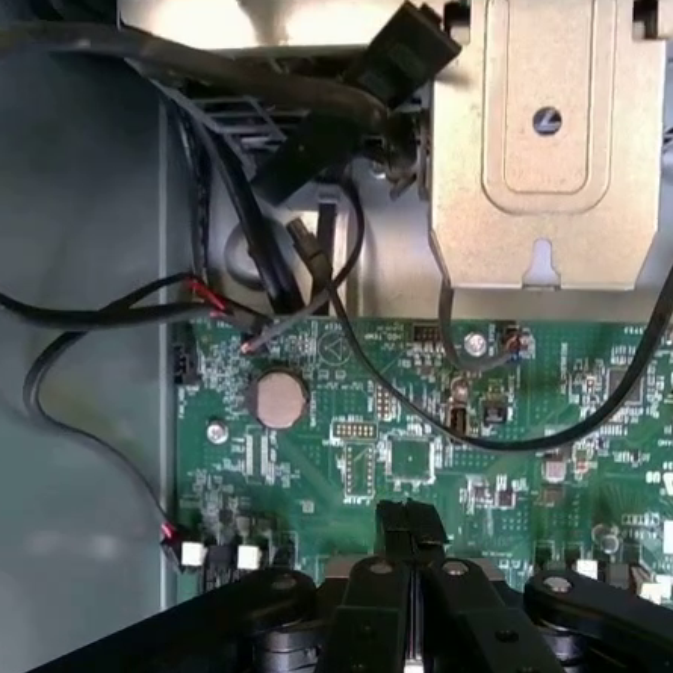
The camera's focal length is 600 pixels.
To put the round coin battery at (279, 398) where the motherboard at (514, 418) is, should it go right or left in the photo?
right
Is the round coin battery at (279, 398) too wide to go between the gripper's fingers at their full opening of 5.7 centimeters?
Nope.
